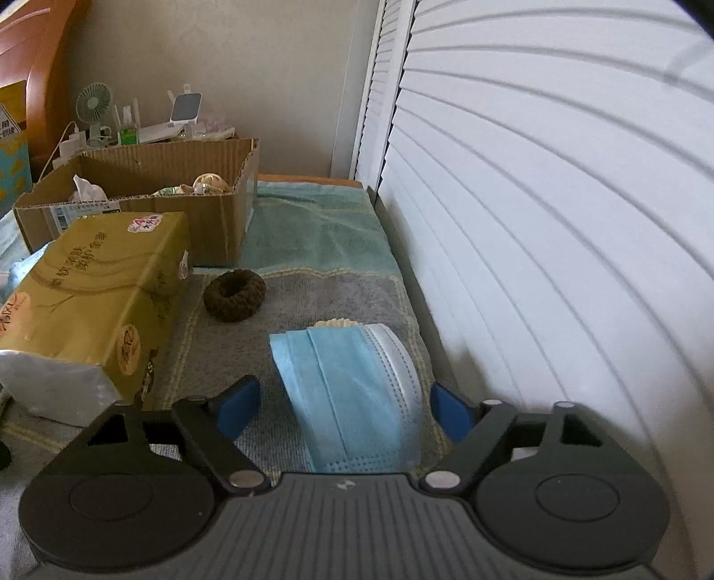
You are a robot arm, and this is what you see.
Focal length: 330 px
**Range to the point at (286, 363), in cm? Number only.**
14.3

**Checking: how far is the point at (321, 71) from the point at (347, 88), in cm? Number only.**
8.6

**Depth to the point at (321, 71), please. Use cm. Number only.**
73.0

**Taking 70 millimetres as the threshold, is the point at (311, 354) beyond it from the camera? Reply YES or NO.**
YES

